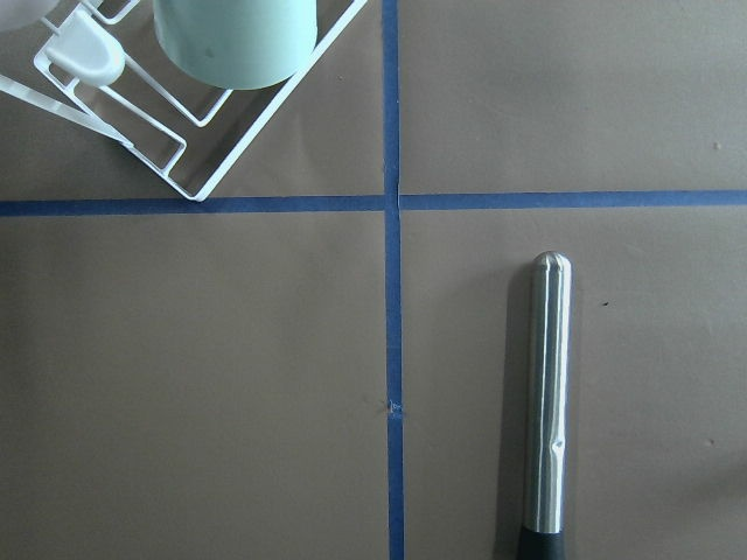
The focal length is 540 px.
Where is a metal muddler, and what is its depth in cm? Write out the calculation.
Location: (540, 541)
Edges: (528, 405), (565, 406)
Span in the image = sqrt((565 - 528)^2 + (406 - 405)^2) = 37 px
Actual span ≈ 2.3 cm
Distance = focal length * actual span / span in the image = 540 * 2.3 / 37 = 33.6 cm
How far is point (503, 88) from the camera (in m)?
0.338
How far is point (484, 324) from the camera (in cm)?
34.7
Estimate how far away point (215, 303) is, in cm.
34.5
